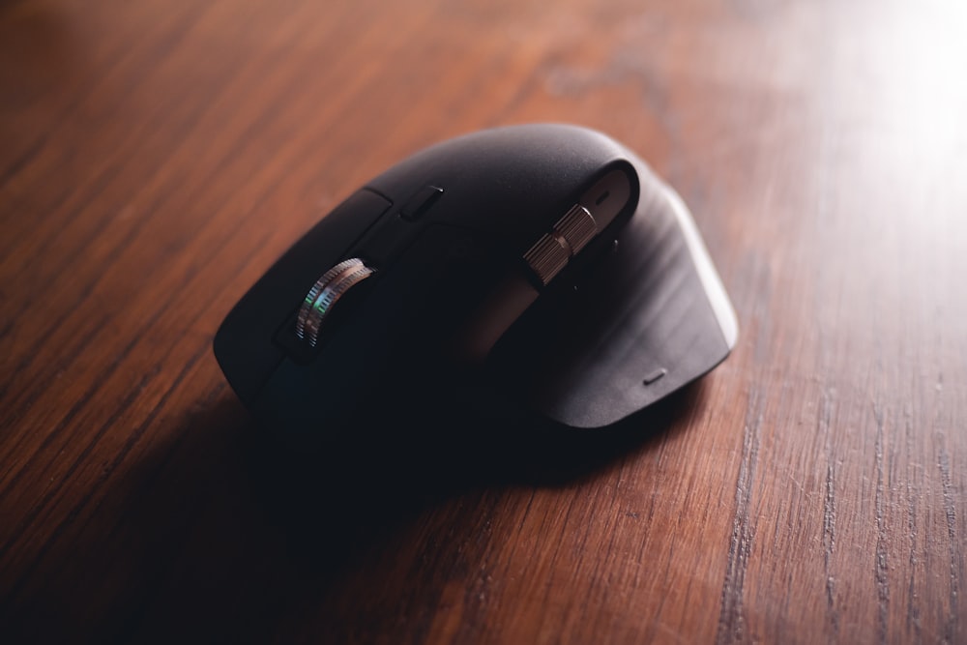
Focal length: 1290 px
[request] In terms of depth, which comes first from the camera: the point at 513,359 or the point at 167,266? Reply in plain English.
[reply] The point at 513,359 is closest.
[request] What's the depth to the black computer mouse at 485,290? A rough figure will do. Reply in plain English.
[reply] Looks like 27 centimetres.
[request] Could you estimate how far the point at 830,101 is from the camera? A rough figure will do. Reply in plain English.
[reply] About 38 centimetres from the camera.
